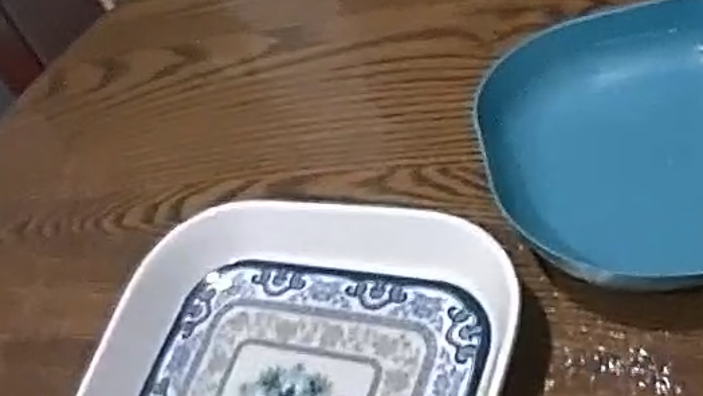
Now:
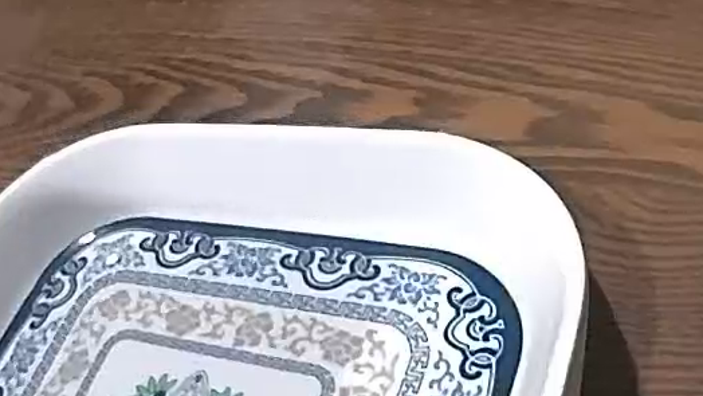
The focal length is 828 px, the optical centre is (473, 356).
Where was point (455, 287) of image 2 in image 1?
out of view
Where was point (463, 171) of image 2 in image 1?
out of view
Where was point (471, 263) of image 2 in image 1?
out of view
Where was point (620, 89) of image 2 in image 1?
out of view
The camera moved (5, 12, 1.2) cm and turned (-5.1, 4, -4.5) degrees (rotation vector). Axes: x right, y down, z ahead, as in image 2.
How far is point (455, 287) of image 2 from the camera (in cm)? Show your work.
Match in image 1: out of view, so can't triangulate
Estimated depth ≈ 15.6 cm
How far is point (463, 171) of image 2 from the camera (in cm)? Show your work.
Match in image 1: out of view, so can't triangulate
Estimated depth ≈ 15.1 cm
